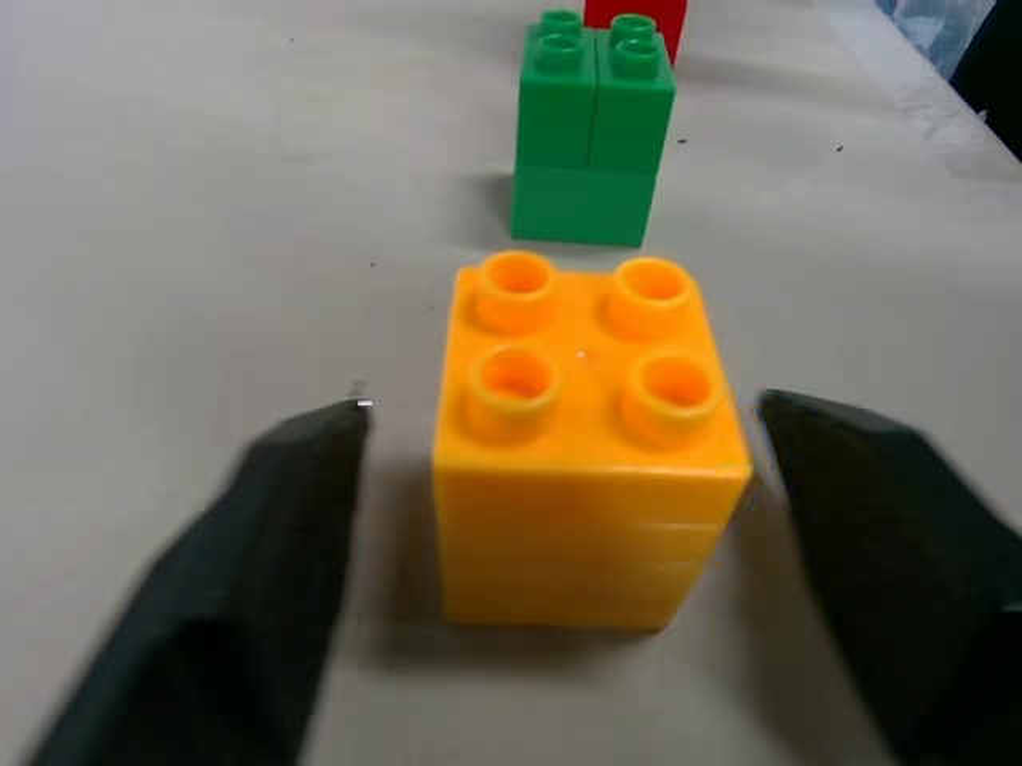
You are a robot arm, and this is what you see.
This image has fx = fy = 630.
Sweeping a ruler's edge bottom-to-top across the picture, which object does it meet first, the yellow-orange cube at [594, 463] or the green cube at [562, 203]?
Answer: the yellow-orange cube
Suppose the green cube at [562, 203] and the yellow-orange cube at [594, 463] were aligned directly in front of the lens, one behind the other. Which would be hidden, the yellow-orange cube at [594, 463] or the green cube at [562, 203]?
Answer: the green cube
